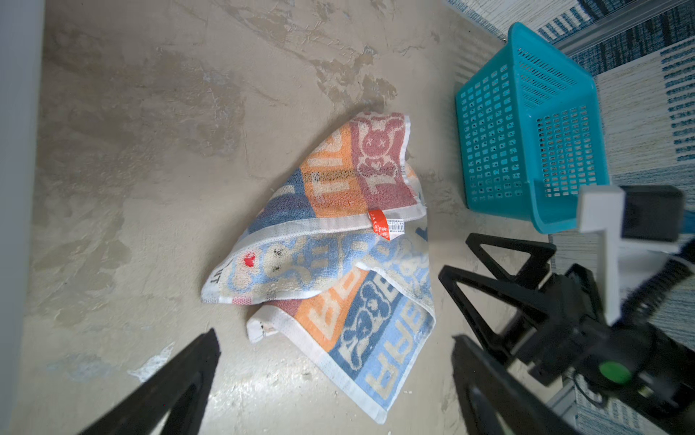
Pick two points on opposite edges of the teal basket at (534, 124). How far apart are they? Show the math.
Physical size ≈ 25.6 cm
Edges: (518, 22), (542, 232)
Size in pixels = √((542 − 518)² + (232 − 22)²) = 211 px
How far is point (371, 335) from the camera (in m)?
0.286
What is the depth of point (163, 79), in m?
0.204
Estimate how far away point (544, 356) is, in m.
0.180
